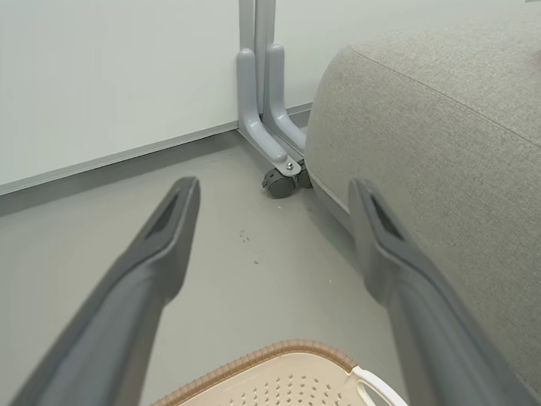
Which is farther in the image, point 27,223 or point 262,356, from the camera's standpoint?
point 27,223

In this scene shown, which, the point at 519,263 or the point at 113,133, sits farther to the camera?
the point at 113,133

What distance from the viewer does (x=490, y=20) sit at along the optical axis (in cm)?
50.4

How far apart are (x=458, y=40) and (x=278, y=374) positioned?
446 millimetres

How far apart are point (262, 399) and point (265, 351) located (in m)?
0.075

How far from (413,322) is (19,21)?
2.099 feet

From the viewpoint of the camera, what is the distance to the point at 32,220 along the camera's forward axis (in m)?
0.676

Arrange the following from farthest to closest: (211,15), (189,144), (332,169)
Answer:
(189,144)
(211,15)
(332,169)

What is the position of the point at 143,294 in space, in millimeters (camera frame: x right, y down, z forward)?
(-23, 17, 70)

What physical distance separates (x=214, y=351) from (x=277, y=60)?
556 mm

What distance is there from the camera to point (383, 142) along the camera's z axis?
456 mm

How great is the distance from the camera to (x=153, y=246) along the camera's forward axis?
7.8cm

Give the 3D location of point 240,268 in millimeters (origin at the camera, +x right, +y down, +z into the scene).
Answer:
(-48, 105, 621)

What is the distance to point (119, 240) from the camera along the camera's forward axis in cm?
65.2

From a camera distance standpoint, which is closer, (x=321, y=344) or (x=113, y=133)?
(x=321, y=344)

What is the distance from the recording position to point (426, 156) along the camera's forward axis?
408 mm

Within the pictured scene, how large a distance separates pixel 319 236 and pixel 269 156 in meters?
0.185

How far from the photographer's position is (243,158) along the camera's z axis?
835mm

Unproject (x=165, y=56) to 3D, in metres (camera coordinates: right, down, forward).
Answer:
(-0.186, -0.262, 0.644)

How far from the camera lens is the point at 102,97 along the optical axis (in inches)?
24.81

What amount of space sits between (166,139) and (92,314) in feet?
2.372

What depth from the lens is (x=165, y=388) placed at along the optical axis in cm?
48.4

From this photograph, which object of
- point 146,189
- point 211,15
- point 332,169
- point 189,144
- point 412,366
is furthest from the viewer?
point 189,144
